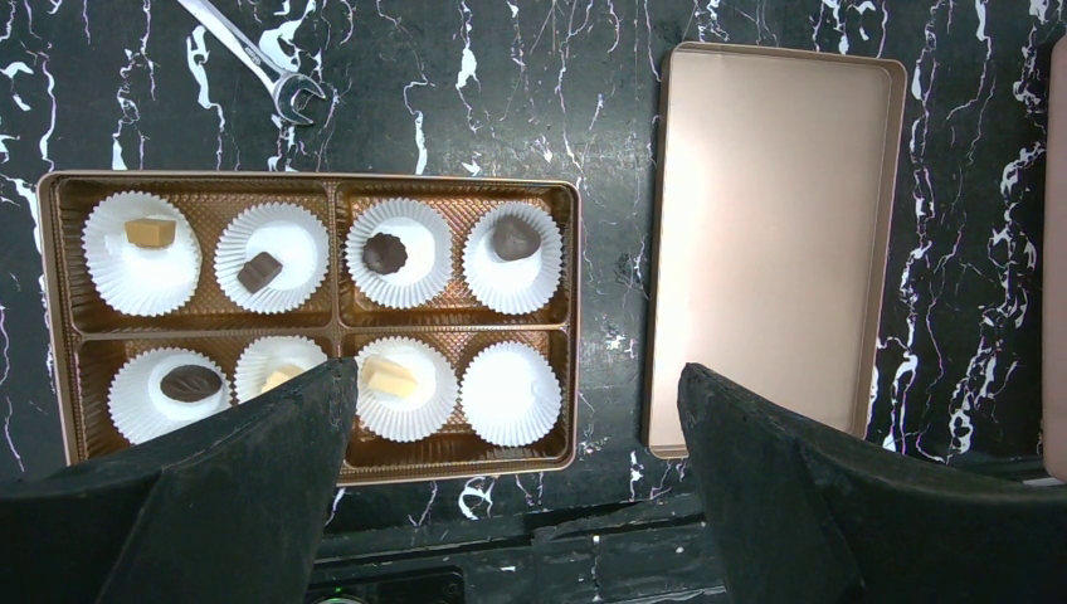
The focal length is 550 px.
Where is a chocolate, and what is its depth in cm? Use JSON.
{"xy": [516, 239], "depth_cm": 38.8}
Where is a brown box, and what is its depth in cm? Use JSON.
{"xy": [101, 336], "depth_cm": 33.0}
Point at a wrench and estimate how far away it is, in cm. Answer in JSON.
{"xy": [287, 82], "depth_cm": 36.7}
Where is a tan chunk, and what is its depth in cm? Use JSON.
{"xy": [150, 232], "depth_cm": 34.7}
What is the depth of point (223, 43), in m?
0.358
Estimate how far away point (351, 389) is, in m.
0.146
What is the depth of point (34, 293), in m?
0.362
